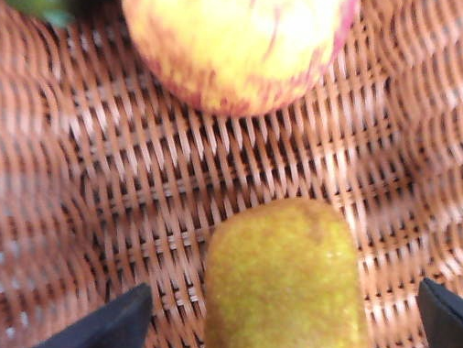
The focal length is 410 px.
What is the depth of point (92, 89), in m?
0.16
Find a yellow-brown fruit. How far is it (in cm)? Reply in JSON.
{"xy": [285, 307], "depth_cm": 11.7}
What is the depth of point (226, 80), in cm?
11.5
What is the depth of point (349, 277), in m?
0.12
